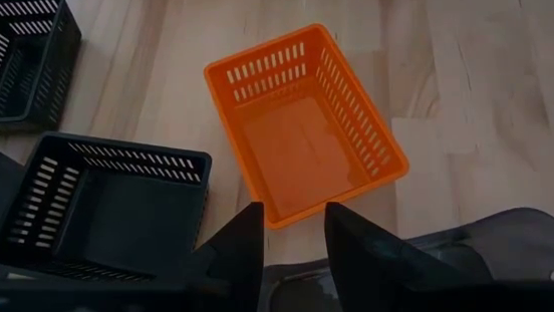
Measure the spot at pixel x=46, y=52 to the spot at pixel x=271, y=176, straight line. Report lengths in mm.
The real-world distance between the spot at pixel x=46, y=52 and the spot at pixel x=271, y=176 is approximately 249mm.
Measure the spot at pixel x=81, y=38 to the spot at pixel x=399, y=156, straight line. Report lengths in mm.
The real-world distance between the spot at pixel x=81, y=38 and the spot at pixel x=399, y=156 is approximately 379mm.
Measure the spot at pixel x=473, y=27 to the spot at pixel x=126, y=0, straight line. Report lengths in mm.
The real-world distance between the spot at pixel x=473, y=27 and the spot at pixel x=126, y=0 is approximately 402mm.
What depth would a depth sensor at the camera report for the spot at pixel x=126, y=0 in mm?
The spot at pixel x=126, y=0 sits 400mm from the camera.
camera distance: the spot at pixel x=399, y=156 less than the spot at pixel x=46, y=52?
Yes.
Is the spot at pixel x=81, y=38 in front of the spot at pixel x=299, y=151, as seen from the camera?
No.
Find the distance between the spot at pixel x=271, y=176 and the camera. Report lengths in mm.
The image puts the spot at pixel x=271, y=176 at a depth of 301mm.
